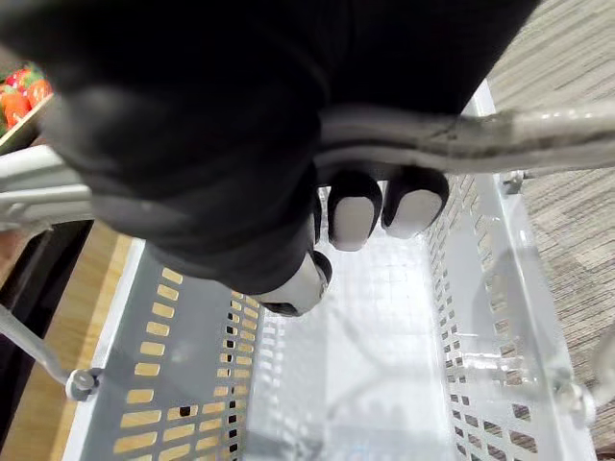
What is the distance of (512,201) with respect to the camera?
0.494 ft

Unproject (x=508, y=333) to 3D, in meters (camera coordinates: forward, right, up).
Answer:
(0.152, 0.109, -0.048)

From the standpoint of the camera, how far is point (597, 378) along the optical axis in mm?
130

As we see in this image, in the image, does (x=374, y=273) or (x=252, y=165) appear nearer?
(x=252, y=165)

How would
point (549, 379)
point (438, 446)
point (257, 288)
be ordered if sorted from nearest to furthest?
point (257, 288)
point (549, 379)
point (438, 446)

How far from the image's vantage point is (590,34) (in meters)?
0.69

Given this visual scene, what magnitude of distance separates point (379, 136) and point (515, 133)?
0.03 m

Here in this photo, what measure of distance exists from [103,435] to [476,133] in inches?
8.56

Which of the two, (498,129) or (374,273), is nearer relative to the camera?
(498,129)

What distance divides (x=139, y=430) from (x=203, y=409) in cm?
6.9

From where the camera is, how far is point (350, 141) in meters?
0.07

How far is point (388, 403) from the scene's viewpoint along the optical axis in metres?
0.29

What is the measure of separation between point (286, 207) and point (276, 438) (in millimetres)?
319

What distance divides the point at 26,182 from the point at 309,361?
29.4 centimetres

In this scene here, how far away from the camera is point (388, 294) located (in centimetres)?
32.7

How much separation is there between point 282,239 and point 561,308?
59.2 centimetres

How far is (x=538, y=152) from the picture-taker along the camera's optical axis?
0.07 meters

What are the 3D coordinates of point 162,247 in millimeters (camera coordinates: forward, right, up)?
(64, -30, -1)

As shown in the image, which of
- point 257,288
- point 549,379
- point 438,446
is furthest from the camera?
point 438,446

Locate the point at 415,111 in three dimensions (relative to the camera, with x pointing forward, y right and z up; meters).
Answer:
(0.070, 0.028, 0.032)

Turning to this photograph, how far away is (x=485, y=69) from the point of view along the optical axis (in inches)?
2.64

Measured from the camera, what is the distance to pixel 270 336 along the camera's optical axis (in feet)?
1.13
